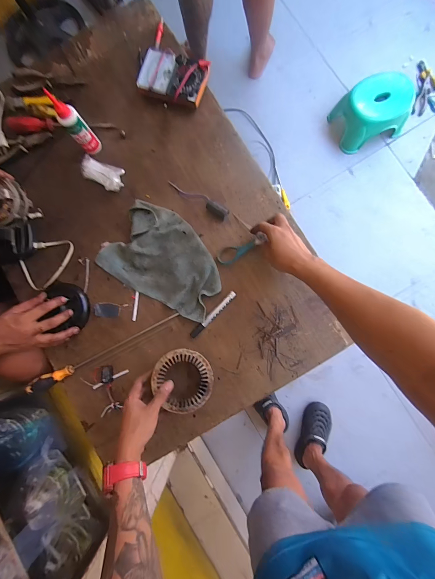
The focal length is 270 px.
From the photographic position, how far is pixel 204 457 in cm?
110.0

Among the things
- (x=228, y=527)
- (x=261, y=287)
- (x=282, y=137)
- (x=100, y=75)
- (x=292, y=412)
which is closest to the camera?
(x=261, y=287)

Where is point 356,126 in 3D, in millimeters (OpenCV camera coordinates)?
(621, -732, 1197)

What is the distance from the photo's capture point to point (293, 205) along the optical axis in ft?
4.25

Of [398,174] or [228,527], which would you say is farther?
[398,174]

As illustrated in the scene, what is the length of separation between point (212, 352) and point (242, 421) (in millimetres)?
780

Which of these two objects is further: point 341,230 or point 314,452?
point 341,230

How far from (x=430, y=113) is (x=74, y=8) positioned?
1.92 metres

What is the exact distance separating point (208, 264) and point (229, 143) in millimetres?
295

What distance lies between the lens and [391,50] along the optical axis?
1.40 m

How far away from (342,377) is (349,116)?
1184 millimetres

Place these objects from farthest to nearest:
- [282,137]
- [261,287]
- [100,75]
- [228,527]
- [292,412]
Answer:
[282,137], [292,412], [228,527], [100,75], [261,287]

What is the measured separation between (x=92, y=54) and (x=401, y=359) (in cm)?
93.3

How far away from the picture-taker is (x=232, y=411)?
583 millimetres

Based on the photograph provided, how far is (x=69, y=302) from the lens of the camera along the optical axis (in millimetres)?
608

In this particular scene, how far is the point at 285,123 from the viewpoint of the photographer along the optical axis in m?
1.34

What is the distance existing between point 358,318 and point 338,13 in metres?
1.82

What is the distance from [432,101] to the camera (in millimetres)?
1314

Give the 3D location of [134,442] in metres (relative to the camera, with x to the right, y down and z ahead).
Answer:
(-0.138, 0.254, 0.444)

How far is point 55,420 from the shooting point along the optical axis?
761 millimetres

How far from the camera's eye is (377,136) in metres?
1.25

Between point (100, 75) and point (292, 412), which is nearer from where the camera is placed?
point (100, 75)

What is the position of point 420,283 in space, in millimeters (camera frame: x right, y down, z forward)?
(914, -27, 1204)
